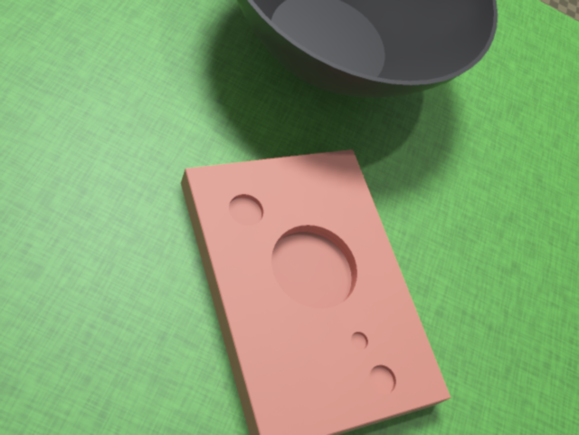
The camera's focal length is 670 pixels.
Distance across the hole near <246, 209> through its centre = 0.021 m
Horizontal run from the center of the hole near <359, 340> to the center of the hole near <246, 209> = 0.098 m
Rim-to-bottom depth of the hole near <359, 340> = 0.003 m
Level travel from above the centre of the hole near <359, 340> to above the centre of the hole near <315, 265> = 0.049 m
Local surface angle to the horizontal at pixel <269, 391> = 0°
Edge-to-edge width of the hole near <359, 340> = 0.010 m
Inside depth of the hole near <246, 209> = 0.004 m
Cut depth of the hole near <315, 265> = 0.009 m
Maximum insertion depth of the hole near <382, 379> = 0.004 m
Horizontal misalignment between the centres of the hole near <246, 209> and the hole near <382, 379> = 0.121 m
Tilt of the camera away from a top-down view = 33°
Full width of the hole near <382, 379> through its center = 0.016 m
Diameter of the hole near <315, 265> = 0.052 m
